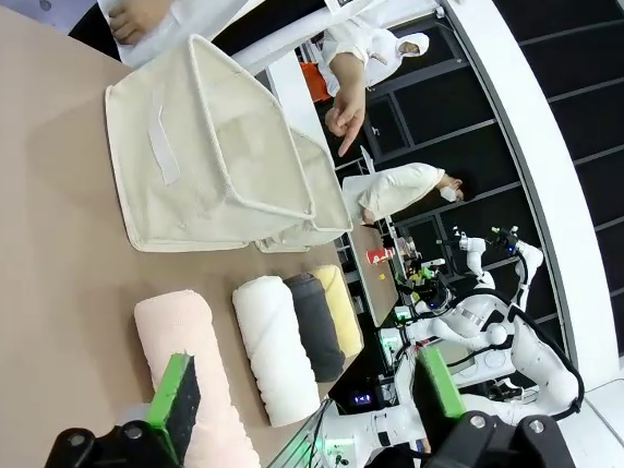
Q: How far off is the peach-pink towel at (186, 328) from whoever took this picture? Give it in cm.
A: 34.4
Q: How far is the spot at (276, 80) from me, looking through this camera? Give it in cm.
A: 127.7
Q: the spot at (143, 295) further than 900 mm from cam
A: no
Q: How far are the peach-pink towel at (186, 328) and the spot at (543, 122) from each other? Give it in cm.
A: 424.1
